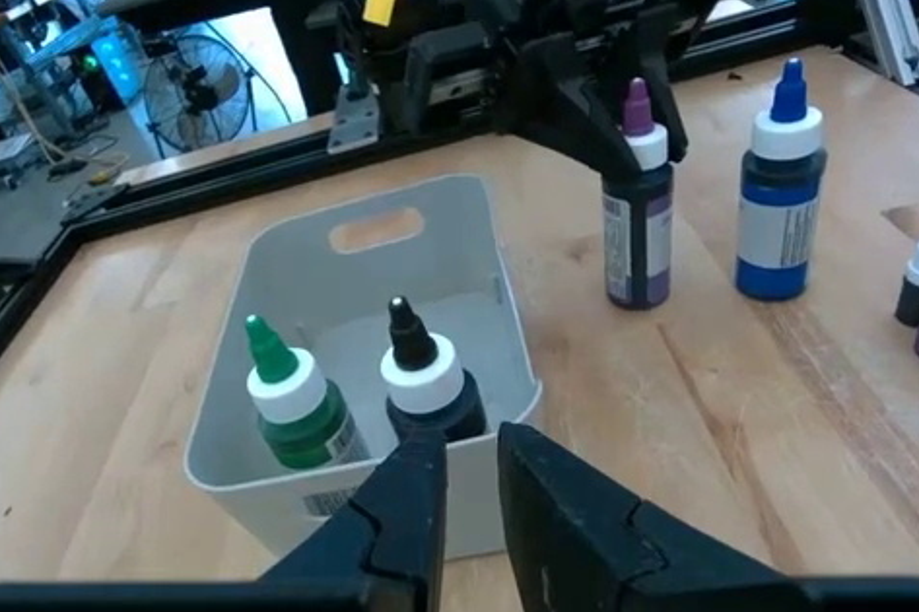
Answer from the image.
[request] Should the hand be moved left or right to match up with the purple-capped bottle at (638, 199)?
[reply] Right.
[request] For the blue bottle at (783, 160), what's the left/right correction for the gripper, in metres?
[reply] 0.157 m right.
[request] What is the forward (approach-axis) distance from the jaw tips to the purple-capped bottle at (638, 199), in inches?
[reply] 8.5 in.
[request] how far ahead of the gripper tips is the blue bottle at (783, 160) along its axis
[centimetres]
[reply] 19.1 cm.
